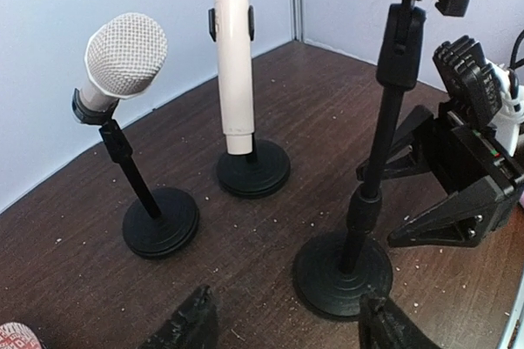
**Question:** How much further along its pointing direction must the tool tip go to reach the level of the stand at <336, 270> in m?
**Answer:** 0.151

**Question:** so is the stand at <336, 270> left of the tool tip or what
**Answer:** no

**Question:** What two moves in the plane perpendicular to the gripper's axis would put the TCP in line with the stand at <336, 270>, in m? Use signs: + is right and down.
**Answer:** 0.052, 0.152

